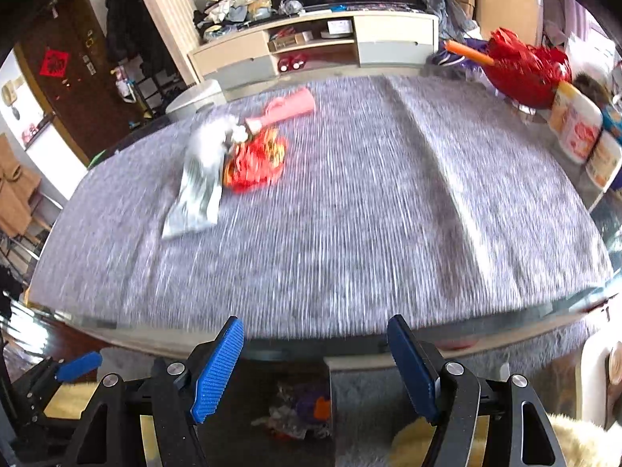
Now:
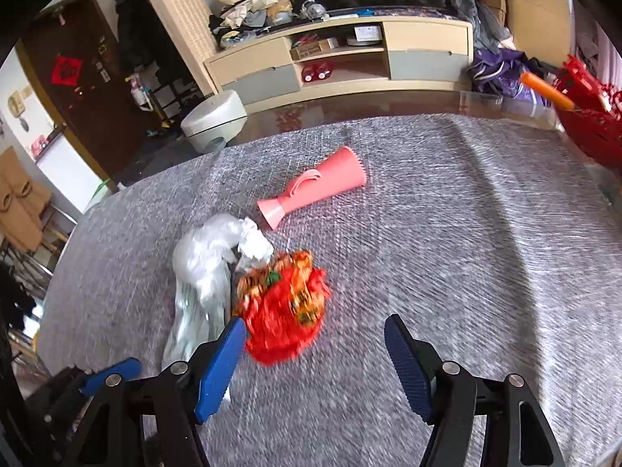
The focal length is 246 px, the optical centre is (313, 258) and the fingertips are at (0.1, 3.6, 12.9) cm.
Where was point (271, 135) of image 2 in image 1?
[252, 95]
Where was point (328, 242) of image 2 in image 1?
[289, 137]
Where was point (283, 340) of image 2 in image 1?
[258, 174]
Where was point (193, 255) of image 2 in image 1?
[200, 141]
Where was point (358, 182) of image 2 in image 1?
[311, 107]
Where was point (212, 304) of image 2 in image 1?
[210, 172]
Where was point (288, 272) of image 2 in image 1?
[263, 132]
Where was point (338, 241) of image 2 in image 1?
[296, 136]
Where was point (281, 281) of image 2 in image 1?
[259, 137]
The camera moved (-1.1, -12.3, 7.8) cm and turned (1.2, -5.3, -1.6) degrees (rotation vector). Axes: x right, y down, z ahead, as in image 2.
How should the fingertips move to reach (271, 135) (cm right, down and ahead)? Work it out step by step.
In image 1: (252, 95)
Lens distortion: too large to triangulate
Depth by eye ~ 29.7 cm
Right of the camera ~ -5.5 cm
Down from the camera ~ -16.4 cm
Offset = (right, down, depth) - fingertips = (-5.5, -16.4, 29.7) - (0.1, 3.6, 12.9) = (-5.6, -20.0, 16.8) cm
Would the fingertips close on that exact spot? no
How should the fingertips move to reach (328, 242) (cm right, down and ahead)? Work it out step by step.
In image 1: (289, 137)
Lens distortion: too large to triangulate
Depth by eye ~ 18.8 cm
Right of the camera = (x - centre x) * depth / focal length = (328 - 313) * 18.8 / 246 = 1.1 cm
Down from the camera = (y - centre y) * depth / focal length = (242 - 258) * 18.8 / 246 = -1.2 cm
Offset = (right, down, depth) - fingertips = (1.1, -1.2, 18.8) - (0.1, 3.6, 12.9) = (1.0, -4.8, 5.9) cm
Would the fingertips close on that exact spot? no
